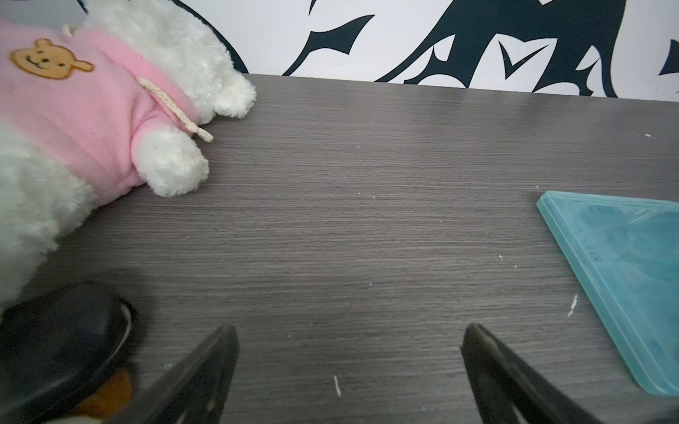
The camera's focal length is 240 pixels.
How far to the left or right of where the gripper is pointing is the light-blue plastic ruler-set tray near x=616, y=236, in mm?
263 millimetres to the right
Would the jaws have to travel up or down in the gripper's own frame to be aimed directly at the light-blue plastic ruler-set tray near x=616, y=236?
down
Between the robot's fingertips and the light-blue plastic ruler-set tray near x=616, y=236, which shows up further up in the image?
the light-blue plastic ruler-set tray near x=616, y=236
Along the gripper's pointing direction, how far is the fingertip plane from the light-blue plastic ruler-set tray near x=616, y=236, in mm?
128 millimetres
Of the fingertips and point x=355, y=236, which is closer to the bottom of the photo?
the fingertips
